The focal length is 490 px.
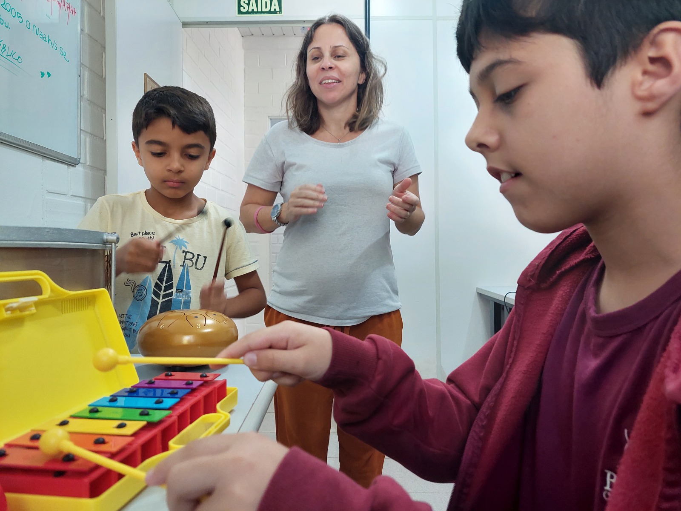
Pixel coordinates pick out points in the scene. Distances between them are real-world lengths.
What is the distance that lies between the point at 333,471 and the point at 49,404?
392 millimetres

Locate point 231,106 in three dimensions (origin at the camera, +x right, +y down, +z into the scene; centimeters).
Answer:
(-81, -111, 363)

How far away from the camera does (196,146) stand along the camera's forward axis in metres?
1.32

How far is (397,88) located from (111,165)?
1.43 meters

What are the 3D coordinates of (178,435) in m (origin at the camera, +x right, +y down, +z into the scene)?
(-0.17, 0.19, 0.52)

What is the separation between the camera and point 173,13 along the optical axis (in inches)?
92.3

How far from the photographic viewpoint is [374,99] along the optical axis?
143cm

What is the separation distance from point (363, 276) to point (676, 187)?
0.85 m

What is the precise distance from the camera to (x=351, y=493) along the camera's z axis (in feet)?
1.12

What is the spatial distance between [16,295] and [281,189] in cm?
88

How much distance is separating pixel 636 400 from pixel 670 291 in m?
0.11

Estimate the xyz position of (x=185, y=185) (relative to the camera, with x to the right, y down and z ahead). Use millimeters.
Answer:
(-426, -192, 1342)

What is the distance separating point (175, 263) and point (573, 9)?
112 centimetres

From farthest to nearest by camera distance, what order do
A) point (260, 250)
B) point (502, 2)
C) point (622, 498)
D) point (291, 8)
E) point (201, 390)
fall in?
point (260, 250) > point (291, 8) > point (201, 390) > point (502, 2) > point (622, 498)

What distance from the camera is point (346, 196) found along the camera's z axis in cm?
131

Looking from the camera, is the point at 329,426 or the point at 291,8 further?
the point at 291,8

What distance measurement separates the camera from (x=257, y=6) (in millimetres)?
2471

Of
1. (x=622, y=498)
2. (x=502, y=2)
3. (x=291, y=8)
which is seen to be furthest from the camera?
(x=291, y=8)

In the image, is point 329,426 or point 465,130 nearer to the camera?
point 329,426

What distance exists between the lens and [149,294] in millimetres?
1258

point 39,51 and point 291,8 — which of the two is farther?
point 291,8

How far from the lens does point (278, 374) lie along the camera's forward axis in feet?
1.89

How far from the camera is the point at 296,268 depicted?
1290 millimetres
